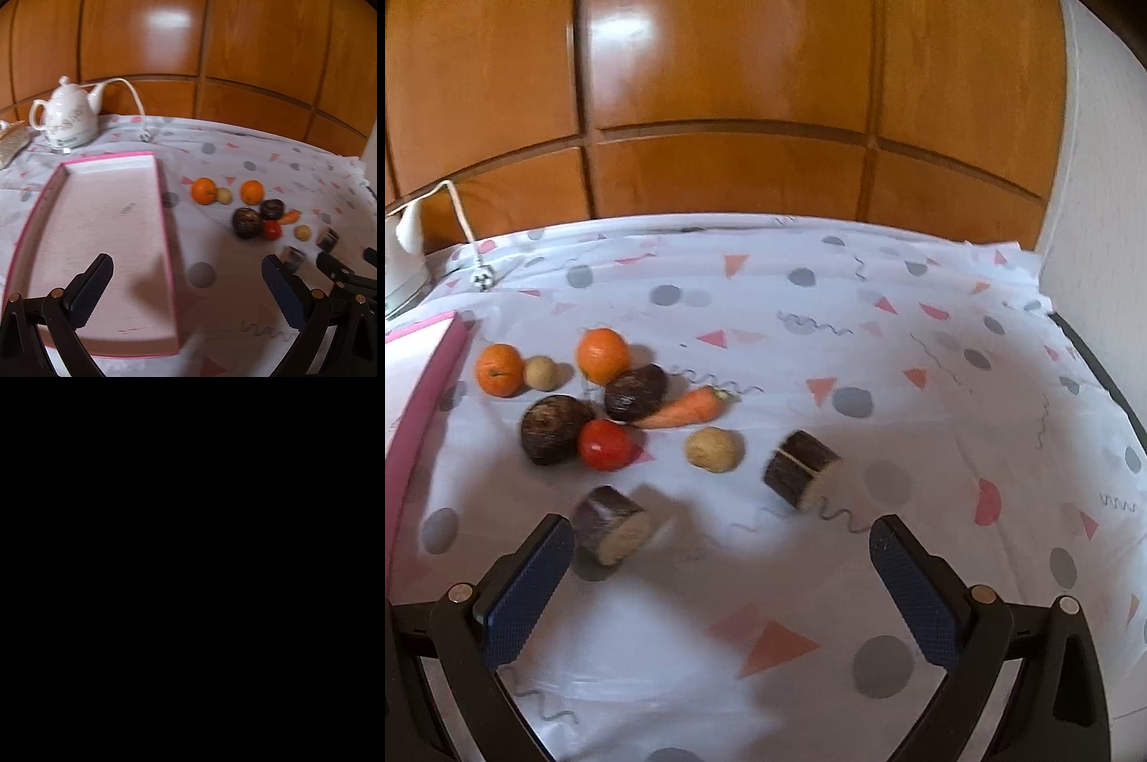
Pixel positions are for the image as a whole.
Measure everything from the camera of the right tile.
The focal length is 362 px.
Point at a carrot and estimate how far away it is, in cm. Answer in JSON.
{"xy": [683, 409], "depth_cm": 21.9}
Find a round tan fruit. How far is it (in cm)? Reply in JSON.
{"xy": [712, 448], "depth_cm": 19.0}
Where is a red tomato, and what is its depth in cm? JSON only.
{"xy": [606, 446], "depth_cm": 19.0}
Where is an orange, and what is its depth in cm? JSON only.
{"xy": [498, 369], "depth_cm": 22.0}
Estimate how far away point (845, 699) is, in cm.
11.1
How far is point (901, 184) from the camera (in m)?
0.402
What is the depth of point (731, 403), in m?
0.240
